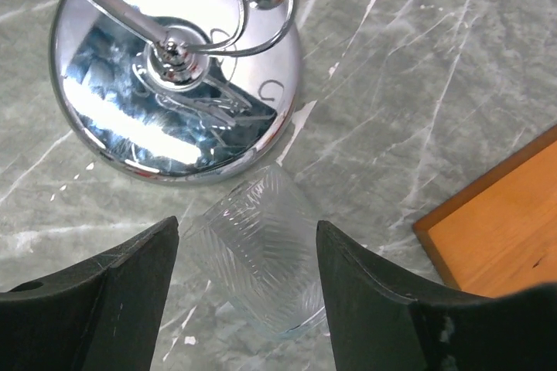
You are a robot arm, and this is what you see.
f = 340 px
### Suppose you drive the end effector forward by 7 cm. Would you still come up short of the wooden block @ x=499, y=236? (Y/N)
N

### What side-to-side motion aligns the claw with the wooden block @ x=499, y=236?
right 0.163 m

